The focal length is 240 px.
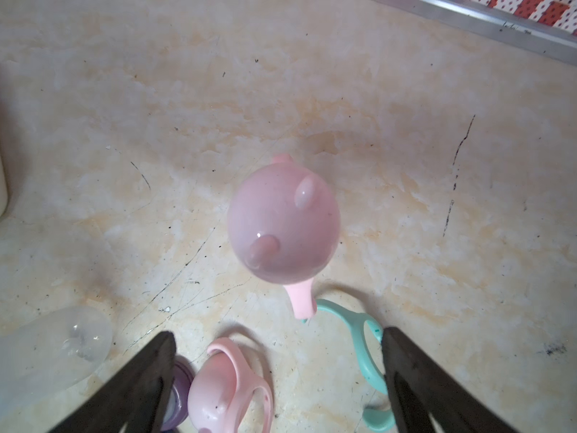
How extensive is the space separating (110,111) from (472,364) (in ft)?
1.78

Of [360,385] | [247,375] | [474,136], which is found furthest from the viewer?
[474,136]

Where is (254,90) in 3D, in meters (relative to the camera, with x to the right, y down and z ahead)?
(-0.047, -0.160, 0.325)

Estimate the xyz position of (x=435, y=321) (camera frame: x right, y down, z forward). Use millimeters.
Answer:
(167, 112, 288)

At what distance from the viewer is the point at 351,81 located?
1.058 feet

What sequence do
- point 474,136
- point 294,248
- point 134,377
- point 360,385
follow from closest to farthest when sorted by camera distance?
point 134,377 → point 294,248 → point 360,385 → point 474,136

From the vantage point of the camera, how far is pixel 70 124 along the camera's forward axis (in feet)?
1.08

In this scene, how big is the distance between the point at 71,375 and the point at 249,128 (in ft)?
1.21

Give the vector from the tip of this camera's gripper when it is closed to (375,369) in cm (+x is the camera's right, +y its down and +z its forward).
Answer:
(8.3, 8.0, 13.1)

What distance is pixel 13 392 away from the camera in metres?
0.19

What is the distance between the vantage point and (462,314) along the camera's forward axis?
0.29 m

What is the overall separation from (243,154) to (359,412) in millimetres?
315

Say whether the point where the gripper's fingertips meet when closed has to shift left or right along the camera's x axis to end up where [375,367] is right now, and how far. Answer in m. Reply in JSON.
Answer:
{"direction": "right", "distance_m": 0.083}

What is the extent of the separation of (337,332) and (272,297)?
8.4 centimetres

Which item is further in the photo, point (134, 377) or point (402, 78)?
point (402, 78)

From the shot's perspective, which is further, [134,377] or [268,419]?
[268,419]

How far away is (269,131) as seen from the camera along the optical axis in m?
0.32

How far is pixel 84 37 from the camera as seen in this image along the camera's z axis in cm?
34.2

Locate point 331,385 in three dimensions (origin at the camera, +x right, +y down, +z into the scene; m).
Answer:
(0.049, 0.180, 0.283)

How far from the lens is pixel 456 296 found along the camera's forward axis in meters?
0.29

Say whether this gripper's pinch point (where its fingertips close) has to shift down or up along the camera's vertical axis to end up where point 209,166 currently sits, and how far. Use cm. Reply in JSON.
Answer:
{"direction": "up", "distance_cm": 11.1}

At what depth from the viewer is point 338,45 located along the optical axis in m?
0.33

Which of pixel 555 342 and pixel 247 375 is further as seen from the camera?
pixel 555 342

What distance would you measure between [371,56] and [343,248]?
23.9 centimetres

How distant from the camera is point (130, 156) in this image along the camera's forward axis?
1.049 feet

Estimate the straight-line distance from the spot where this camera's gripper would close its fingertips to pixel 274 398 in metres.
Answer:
0.24

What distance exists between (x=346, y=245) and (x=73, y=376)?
37.1cm
